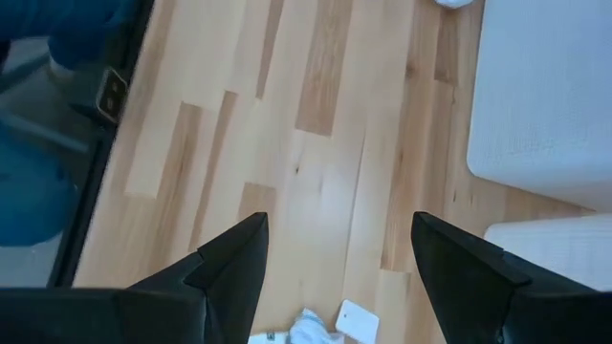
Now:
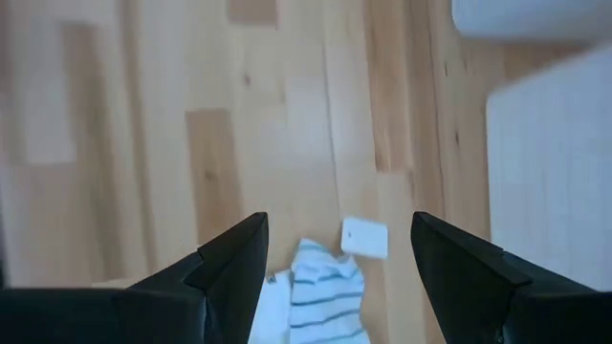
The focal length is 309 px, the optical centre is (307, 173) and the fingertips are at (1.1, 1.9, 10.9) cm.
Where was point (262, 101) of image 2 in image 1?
[303, 188]
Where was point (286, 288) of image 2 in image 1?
out of view
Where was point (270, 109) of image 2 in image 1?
[307, 196]
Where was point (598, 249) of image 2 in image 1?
out of view
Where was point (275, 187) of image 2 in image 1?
[295, 259]
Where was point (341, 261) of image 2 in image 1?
[333, 337]
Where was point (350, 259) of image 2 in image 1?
[340, 338]
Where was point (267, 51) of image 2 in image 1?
[317, 152]
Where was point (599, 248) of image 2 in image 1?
out of view
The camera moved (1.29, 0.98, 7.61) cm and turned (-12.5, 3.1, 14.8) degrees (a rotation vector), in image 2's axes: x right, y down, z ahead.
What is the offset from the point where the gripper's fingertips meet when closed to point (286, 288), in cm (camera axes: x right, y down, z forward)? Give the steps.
In image 1: out of view, so can't triangulate
Depth by eye ~ 28.8 cm
Right of the camera = (x - centre x) * depth / focal length = (286 - 307) * 28.8 / 309 = -2.0 cm
Down from the camera = (y - centre y) * depth / focal length = (288 - 173) * 28.8 / 309 = 10.7 cm
Offset = (right, down, depth) - fingertips = (-2.0, 10.7, 28.8) - (1.1, 1.9, 10.9) = (-3.1, 8.8, 17.9) cm
Would closing now pinch that exact spot? no
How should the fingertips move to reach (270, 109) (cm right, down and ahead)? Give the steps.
In image 1: (307, 196)
Lens distortion: small
Corrected for the turn = (307, 196) rotated by (12.5, -3.1, -14.8) degrees = (288, 130)
Parallax in y = 130 - 109 = 21 px
Pixels from centre = 130 - 173 = -43 px
Depth = (focal length * move down - pixels from centre * move ahead) / parallax = (309 * 0.98 - (-43) * 7.61) / 21 = (302.82 - (-327.23)) / 21 = 630.05 / 21 = 30.0 cm
Right of the camera = (x - centre x) * depth / focal length = (270 - 307) * 30.0 / 309 = -3.6 cm
Down from the camera = (y - centre y) * depth / focal length = (109 - 173) * 30.0 / 309 = -6.2 cm
Offset = (right, down, depth) - fingertips = (-3.6, -6.2, 30.0) - (1.1, 1.9, 10.9) = (-4.7, -8.1, 19.1) cm
Would closing now pinch that exact spot? no
